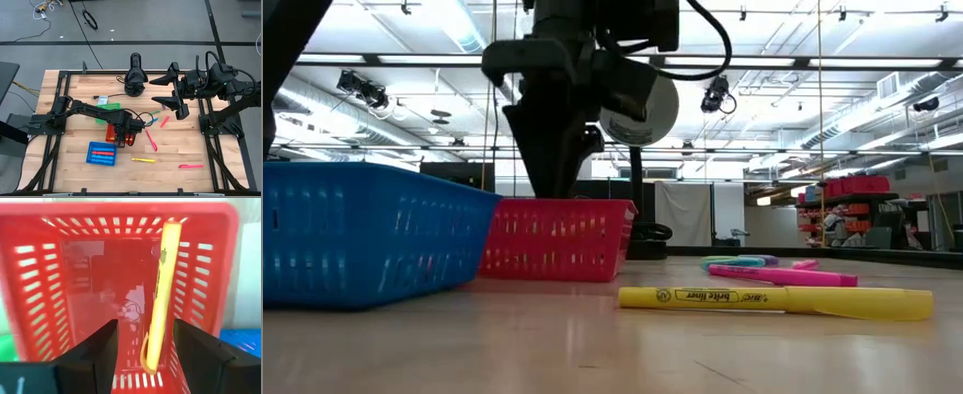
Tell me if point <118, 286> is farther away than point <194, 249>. yes
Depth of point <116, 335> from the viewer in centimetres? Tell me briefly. Roughly 9.3 centimeters from the viewpoint.
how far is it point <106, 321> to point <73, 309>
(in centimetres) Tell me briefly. It comes to 2.9 centimeters.
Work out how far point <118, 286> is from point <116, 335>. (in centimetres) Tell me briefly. Somewhere around 5.7 centimeters.
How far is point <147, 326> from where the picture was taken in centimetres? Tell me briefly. Around 15.4 centimeters.
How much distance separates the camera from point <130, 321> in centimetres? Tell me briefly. Roughly 15.2 centimeters.
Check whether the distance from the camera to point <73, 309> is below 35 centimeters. yes
